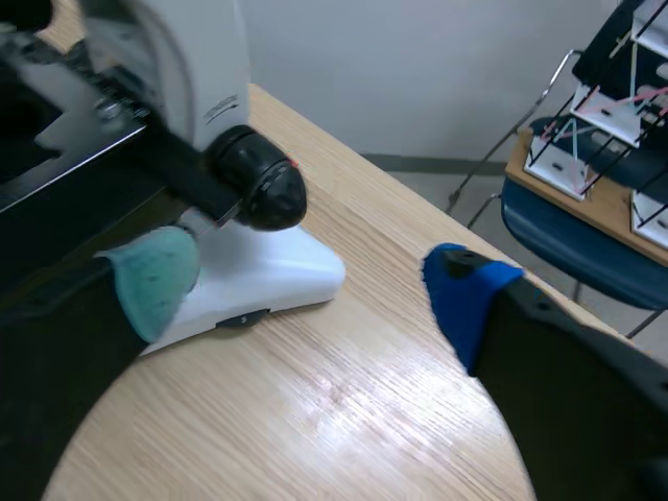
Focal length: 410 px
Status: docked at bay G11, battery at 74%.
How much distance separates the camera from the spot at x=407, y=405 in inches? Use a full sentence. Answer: The spot at x=407, y=405 sits 13.5 inches from the camera.
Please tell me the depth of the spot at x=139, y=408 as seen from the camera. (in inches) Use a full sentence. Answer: The scene depth at the spot at x=139, y=408 is 11.5 inches.
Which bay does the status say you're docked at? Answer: The status says I'm docked at bay G11.
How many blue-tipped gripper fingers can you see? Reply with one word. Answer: One
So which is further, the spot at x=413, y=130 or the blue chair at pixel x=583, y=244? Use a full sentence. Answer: When the spot at x=413, y=130 and the blue chair at pixel x=583, y=244 are compared by camera distance, the farther is the spot at x=413, y=130.
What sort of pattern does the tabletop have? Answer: The tabletop has a light wood-grain pattern of fine streaks.
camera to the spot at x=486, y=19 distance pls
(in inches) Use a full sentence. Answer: The distance from the camera to the spot at x=486, y=19 is 48.3 inches.
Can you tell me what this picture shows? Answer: A close view over a light wooden table shows a white and black robotic device, two dark gripper fingers with coloured tips, and dark blue seating with a wooden board and white pieces on it in the background.
